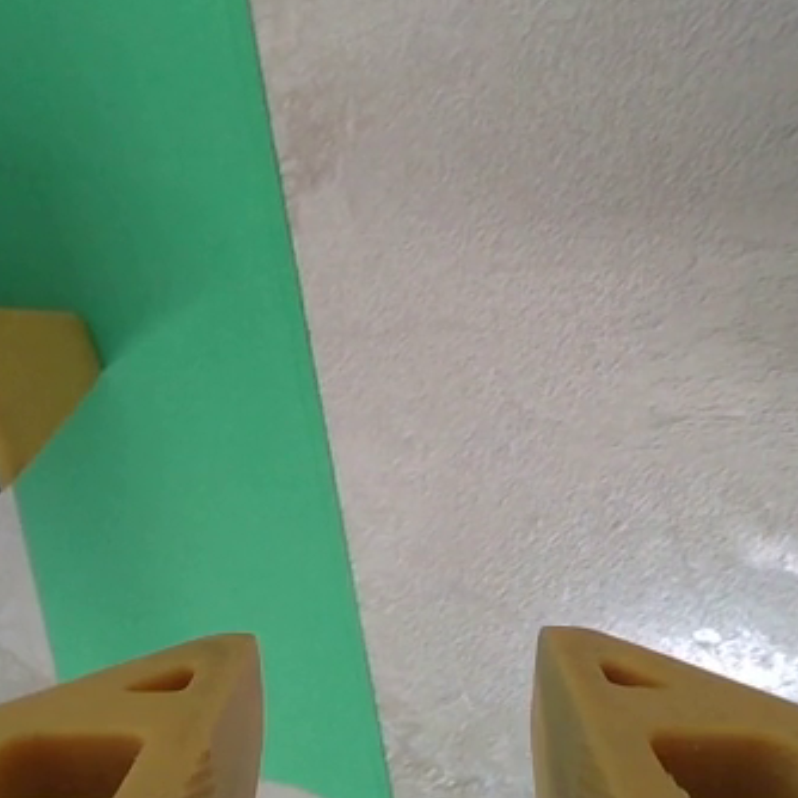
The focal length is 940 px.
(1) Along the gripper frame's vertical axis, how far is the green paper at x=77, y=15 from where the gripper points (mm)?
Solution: Up by 43 mm.
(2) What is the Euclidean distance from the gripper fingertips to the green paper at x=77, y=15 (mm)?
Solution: 162 mm.
